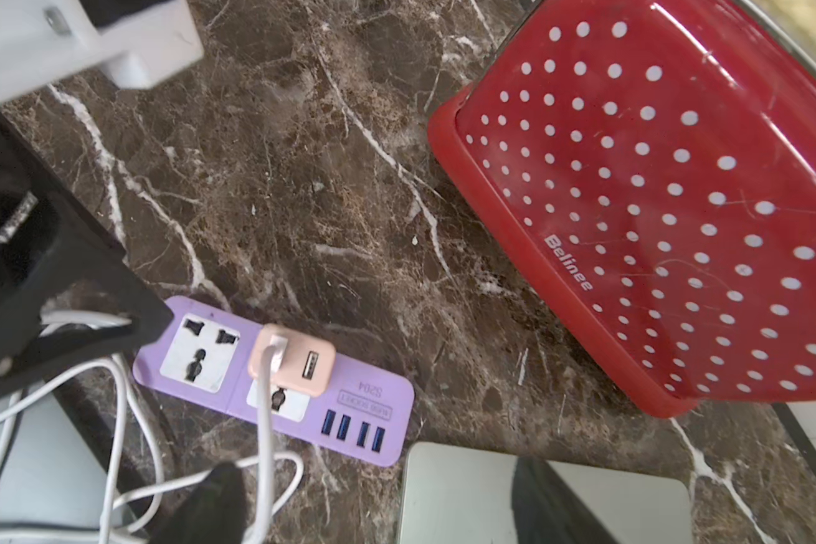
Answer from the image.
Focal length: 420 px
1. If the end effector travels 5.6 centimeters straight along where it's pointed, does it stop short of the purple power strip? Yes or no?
Yes.
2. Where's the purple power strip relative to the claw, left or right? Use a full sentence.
The side of the gripper that the purple power strip is on is the left.
